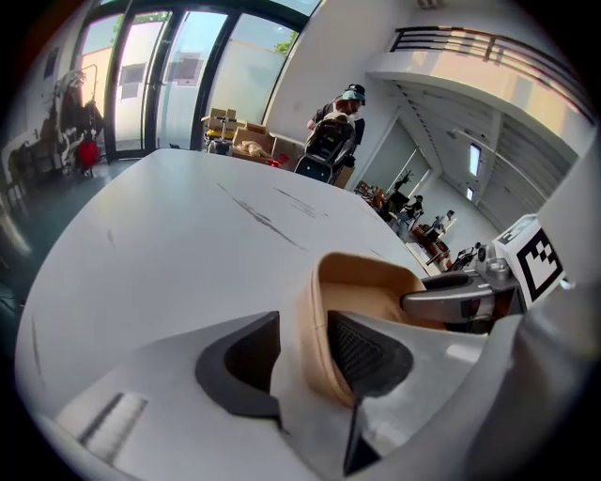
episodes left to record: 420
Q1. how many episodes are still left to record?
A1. There are 420 episodes left to record.

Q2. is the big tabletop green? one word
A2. No

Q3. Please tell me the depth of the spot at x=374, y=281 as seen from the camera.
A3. 14.6 centimetres

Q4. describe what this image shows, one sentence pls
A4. A wrist-camera view of gripper jaws at a tan open container over a white table, in a bright high-ceilinged room with glass doors and people in the background.

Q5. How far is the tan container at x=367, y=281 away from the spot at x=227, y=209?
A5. 19.9 centimetres

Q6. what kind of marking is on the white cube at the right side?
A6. It has a black and white square fiducial-style pattern.

